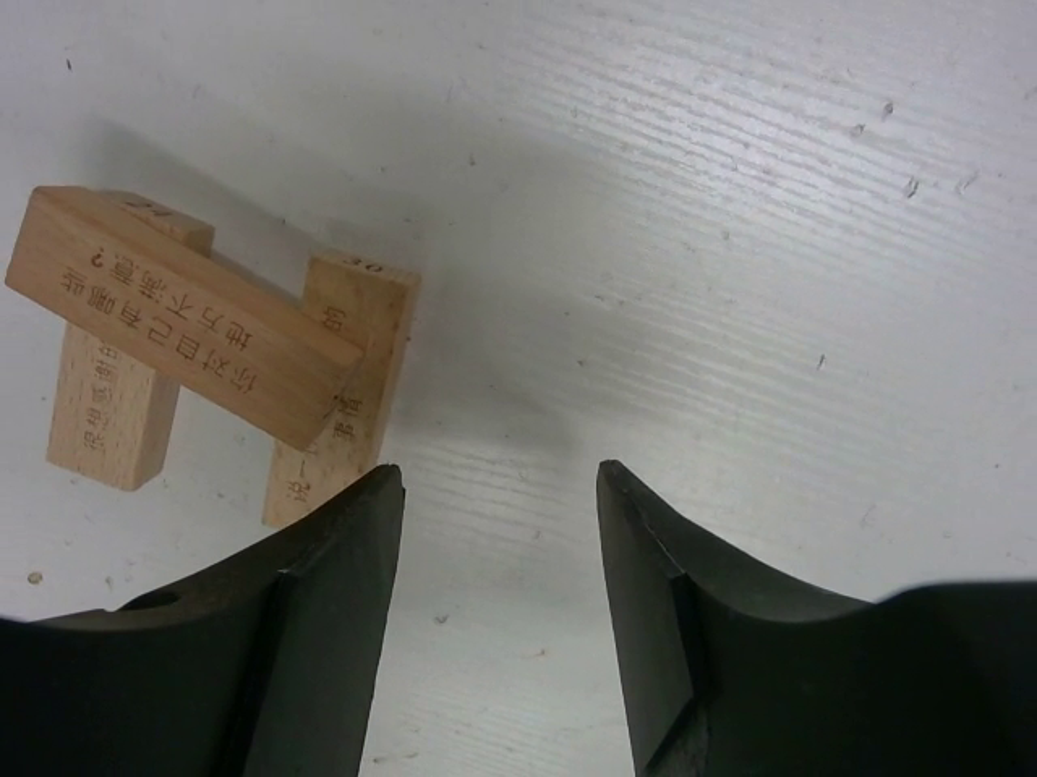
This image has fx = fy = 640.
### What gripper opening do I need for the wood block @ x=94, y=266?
27 millimetres.

